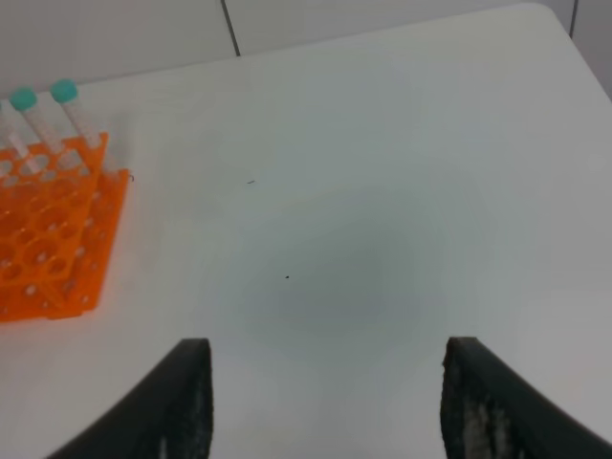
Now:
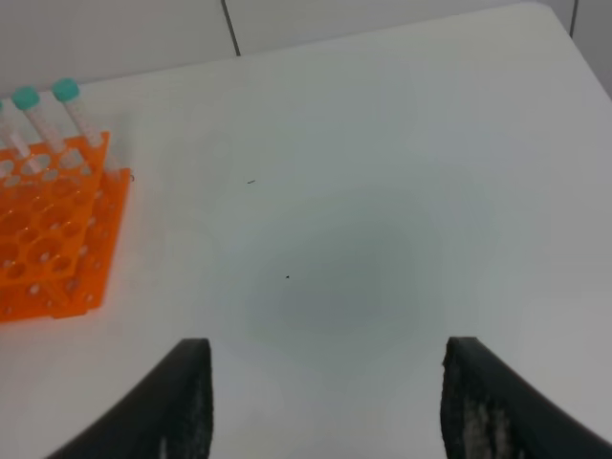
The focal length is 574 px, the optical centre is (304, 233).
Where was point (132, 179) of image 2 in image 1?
[132, 179]
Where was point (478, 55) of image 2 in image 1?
[478, 56]
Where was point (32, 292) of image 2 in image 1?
[28, 293]
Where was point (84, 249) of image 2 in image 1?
[81, 250]
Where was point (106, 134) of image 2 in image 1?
[104, 135]
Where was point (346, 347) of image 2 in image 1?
[345, 348]
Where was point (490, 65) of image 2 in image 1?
[489, 65]
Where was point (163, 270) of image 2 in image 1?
[160, 271]
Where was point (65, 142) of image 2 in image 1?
[63, 142]
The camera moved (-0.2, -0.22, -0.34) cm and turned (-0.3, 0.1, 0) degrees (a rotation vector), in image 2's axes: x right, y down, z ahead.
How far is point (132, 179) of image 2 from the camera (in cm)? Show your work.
Match in image 1: (132, 179)
Lens distortion: small
Without the rotation = (132, 179) rotated by (0.3, -0.1, 0) degrees = (131, 176)
Shift in y = 176 - 179 = -3 px, too small to triangulate
Estimated depth: about 57.4 cm
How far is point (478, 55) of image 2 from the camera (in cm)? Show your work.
Match in image 1: (478, 56)
Lens distortion: small
Without the rotation = (478, 56) rotated by (0.3, -0.1, 0) degrees = (477, 53)
Shift in y = 53 - 55 = -2 px, too small to triangulate
Estimated depth: about 60.2 cm
